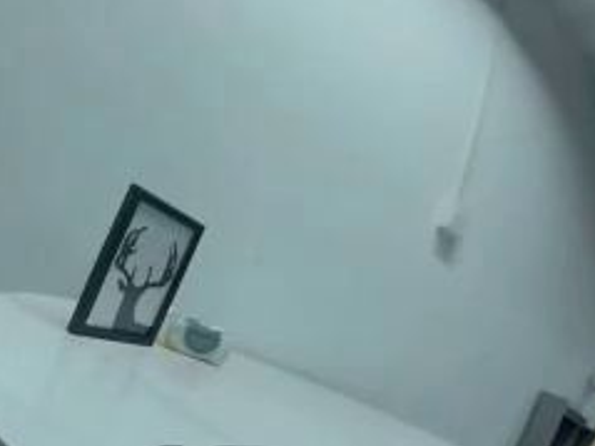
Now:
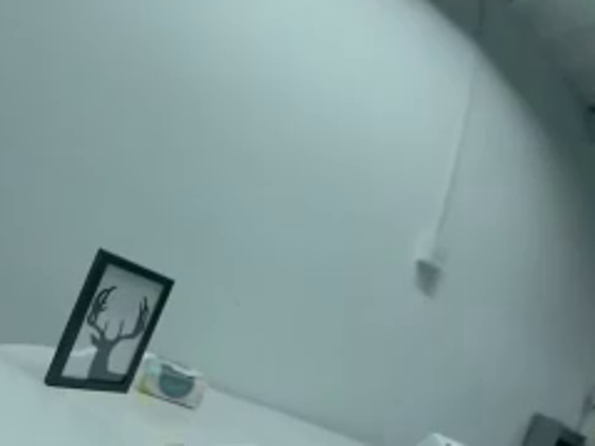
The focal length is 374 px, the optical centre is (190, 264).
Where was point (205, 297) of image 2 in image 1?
[230, 252]
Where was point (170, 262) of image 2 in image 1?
[198, 210]
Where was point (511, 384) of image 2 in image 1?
[521, 361]
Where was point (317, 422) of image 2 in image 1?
[334, 389]
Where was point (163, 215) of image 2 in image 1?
[184, 168]
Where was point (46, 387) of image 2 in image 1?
[68, 335]
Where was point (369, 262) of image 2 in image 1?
[391, 227]
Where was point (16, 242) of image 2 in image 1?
[29, 193]
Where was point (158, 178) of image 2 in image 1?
[180, 129]
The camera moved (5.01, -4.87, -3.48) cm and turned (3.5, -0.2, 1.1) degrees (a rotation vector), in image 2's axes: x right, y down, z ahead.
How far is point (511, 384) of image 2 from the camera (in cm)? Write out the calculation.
Match in image 1: (521, 361)
Lens distortion: too large to triangulate
Depth by eye ≈ 119.1 cm
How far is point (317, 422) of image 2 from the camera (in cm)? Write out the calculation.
Match in image 1: (334, 389)
Lens distortion: too large to triangulate
Depth by eye ≈ 96.8 cm
